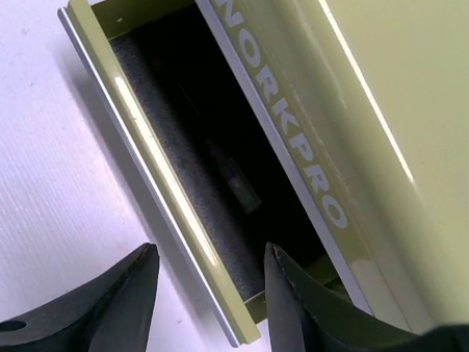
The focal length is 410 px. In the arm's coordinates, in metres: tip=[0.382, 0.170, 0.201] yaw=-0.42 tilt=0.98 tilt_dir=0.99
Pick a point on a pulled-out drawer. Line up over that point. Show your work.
Pulled-out drawer: at (212, 174)
Going straight down, the gripper lands at: (176, 247)
Gap right in the image: about 0.031 m
Gap up in the image: about 0.055 m
Image right, in the arm's axes = (cos(yaw), sin(yaw)) = (cos(-0.42), sin(-0.42)) = (0.913, -0.408)
Image up, in the arm's axes = (-sin(yaw), cos(yaw)) = (0.408, 0.913)
Move = gap right * image right + gap up * image up = 0.031 * (0.913, -0.408) + 0.055 * (0.408, 0.913) = (0.051, 0.038) m
Goal = tip + move = (0.382, 0.170) + (0.051, 0.038) = (0.433, 0.208) m
Length of the move = sqrt(0.051^2 + 0.038^2) = 0.064 m
Lined up to begin with (within 0.02 m)? 0.064 >= 0.02, so no
